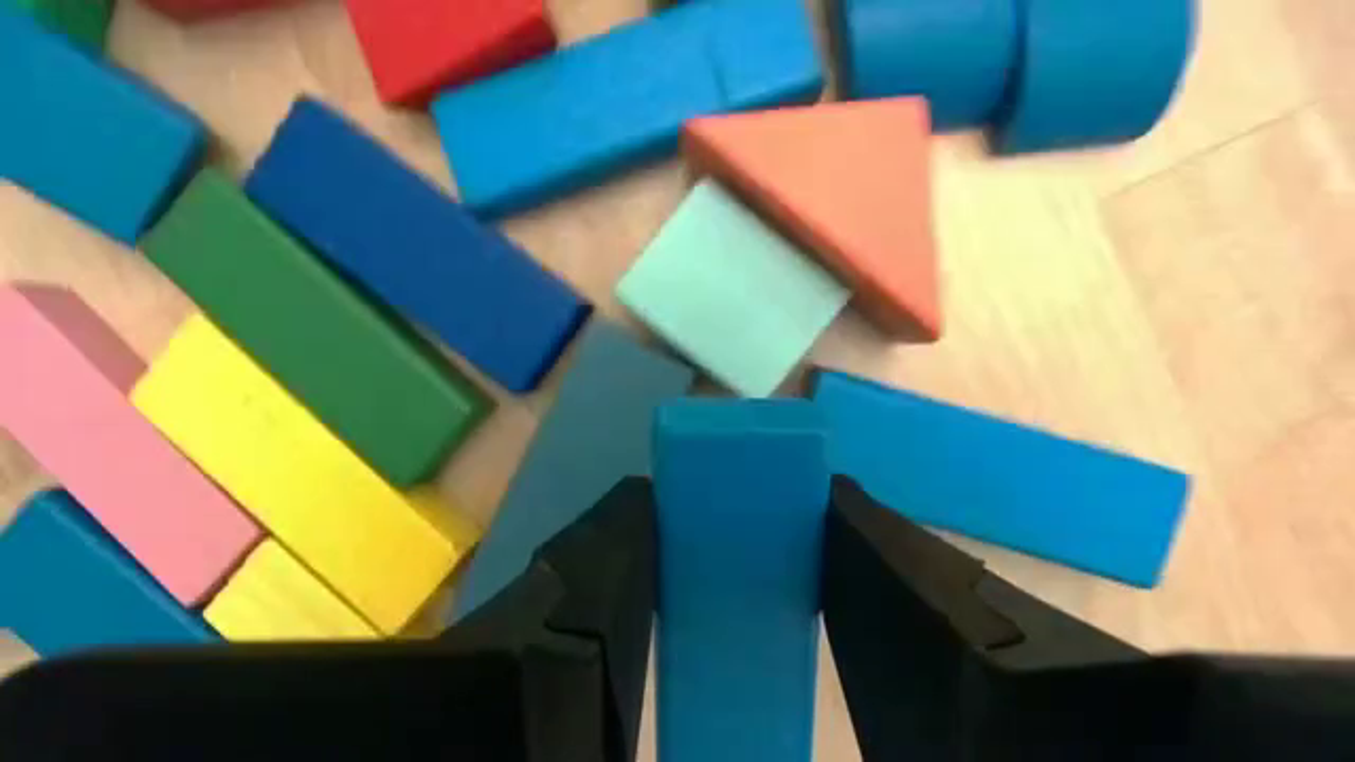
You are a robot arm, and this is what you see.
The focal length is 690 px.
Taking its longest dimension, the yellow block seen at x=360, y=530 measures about 7.6 cm.
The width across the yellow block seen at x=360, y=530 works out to 2.5 cm.
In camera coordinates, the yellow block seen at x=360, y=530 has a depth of 14.3 cm.
